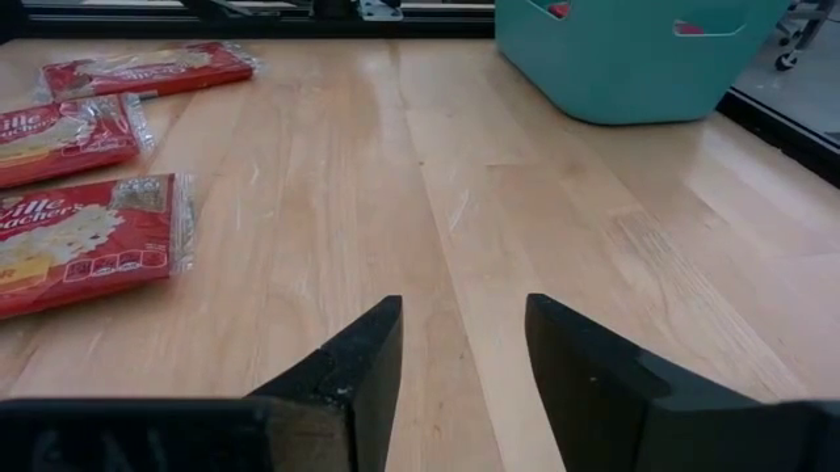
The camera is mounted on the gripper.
(1) If we only count the gripper's forward direction, how far is the red popcorn bag at <97, 236> from the fingertips? Round it.
Solution: 10 centimetres.
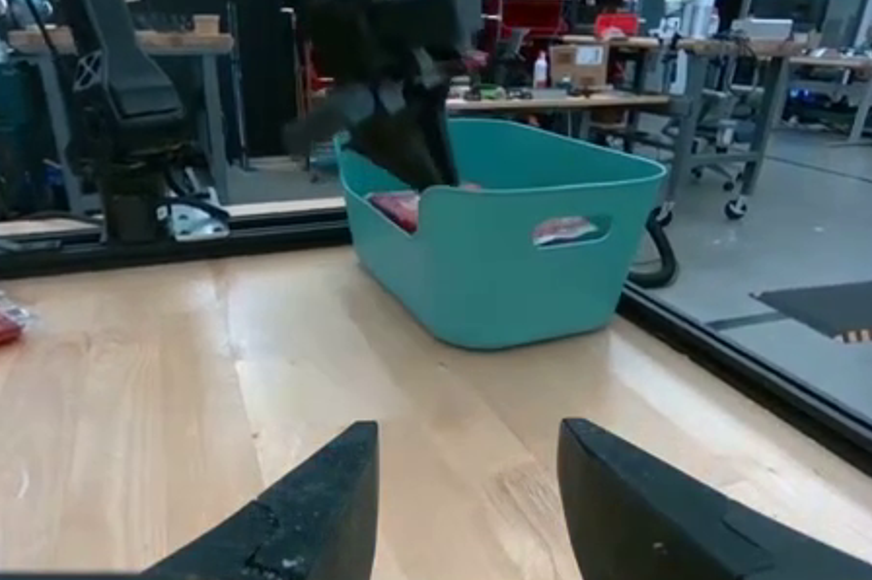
(2) If we only count the gripper's forward direction, how far is the teal basket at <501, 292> from the fingertips? Round it.
Solution: 30 centimetres.
